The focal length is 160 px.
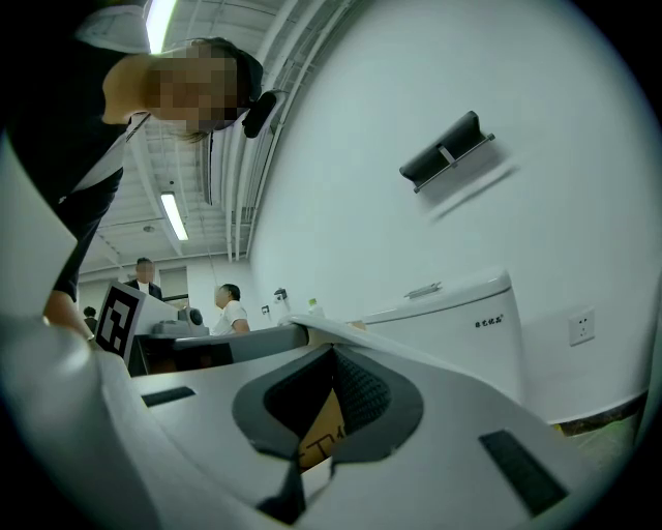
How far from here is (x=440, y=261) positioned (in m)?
0.445

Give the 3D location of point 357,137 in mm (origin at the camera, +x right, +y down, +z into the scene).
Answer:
(123, -626, 628)

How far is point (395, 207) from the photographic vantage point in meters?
0.549

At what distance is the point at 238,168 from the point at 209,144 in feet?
1.516

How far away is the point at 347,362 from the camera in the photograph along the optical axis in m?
0.082

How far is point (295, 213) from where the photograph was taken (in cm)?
126.5

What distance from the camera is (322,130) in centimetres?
83.5

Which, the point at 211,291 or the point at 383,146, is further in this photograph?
the point at 211,291

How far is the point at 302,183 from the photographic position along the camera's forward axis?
1.110 m

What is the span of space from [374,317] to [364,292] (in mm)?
358

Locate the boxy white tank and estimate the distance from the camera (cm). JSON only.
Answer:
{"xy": [455, 321], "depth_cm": 22.2}

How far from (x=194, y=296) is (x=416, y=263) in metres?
4.141

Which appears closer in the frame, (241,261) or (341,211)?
(341,211)

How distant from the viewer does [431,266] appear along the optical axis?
1.538ft

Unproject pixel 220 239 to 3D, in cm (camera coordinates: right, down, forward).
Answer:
(-257.0, -59.5, 312.3)

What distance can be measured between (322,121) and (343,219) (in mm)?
740

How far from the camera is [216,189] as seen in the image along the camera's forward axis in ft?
5.760

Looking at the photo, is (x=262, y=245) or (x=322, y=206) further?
(x=262, y=245)
